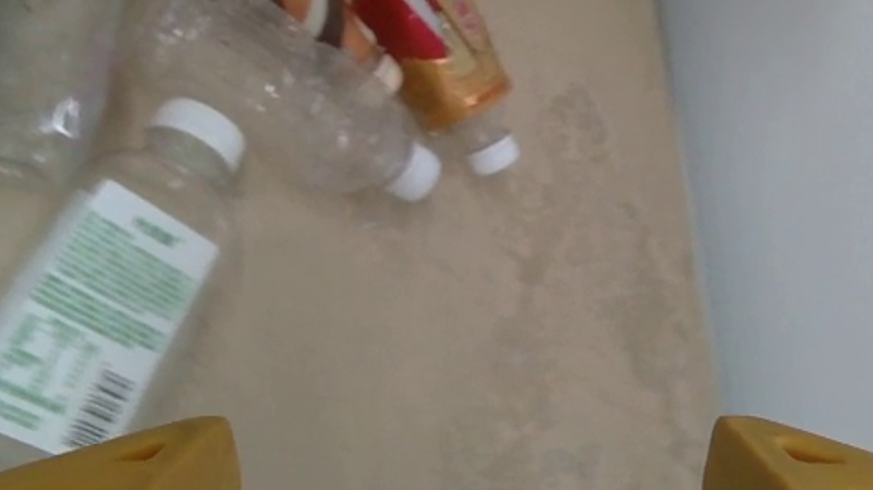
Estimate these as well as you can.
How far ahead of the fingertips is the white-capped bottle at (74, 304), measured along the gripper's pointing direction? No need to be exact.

0.14 m.

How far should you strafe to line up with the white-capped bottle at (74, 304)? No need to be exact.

For the white-capped bottle at (74, 304): 0.14 m left.

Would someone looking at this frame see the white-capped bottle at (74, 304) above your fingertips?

Yes.

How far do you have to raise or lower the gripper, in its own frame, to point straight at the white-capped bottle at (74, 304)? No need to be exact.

It's 0.08 m down.

